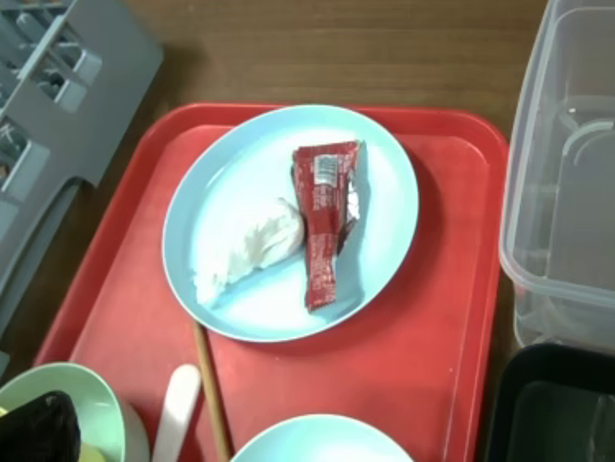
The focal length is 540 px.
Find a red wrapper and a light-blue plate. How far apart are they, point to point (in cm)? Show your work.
Red wrapper: pixel (326, 161), depth: about 38.9 cm
Light-blue plate: pixel (237, 176), depth: about 41.4 cm
Gap across the image: about 7.0 cm
Depth gap = 41.4 - 38.9 = 2.5 cm
Total distance = sqrt(gap across the image^2 + depth gap^2) = sqrt(7.0^2 + 2.5^2) = 7.4 cm
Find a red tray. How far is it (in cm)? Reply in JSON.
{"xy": [388, 370], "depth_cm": 32.0}
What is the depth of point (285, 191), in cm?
39.8
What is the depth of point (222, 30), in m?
0.518
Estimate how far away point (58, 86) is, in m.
0.435
